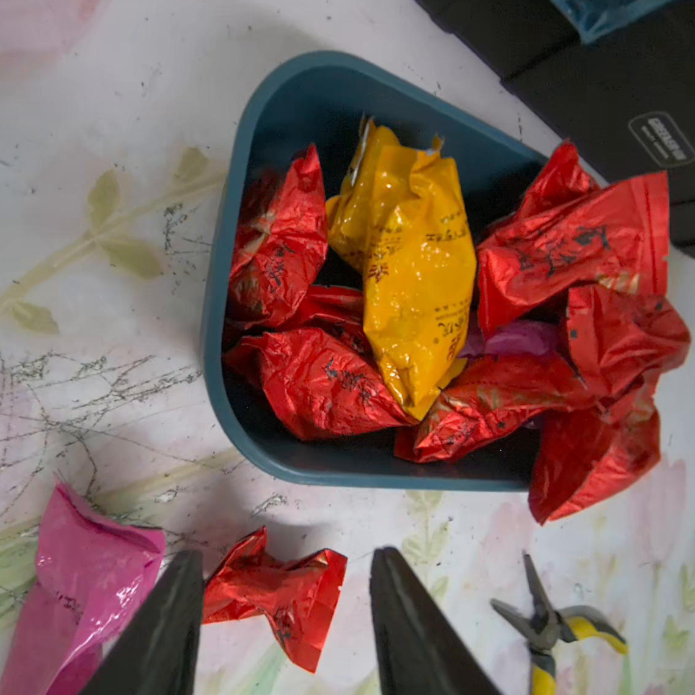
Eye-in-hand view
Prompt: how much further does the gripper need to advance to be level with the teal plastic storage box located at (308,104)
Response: 14.6 cm more.

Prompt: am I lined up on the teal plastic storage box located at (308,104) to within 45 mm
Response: No.

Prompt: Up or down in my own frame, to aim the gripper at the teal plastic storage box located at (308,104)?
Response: Shift up.

